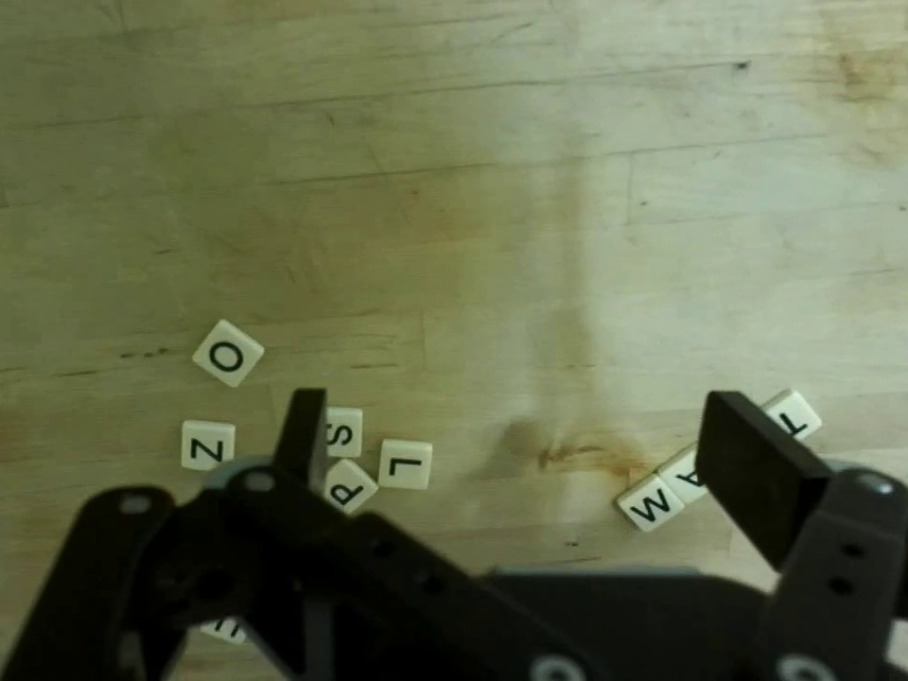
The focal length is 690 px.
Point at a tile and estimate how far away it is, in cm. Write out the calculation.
Pixel: (406, 460)
Edges: (380, 462), (431, 466)
Size in pixels = sqrt((431 - 380)^2 + (466 - 462)^2) = 51 px
Real size: about 1.9 cm
Depth = focal length * real size / size in pixels = 690 * 1.9 / 51 = 25.7 cm
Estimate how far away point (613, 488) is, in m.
0.265
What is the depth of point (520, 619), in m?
0.076
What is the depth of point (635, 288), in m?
0.234
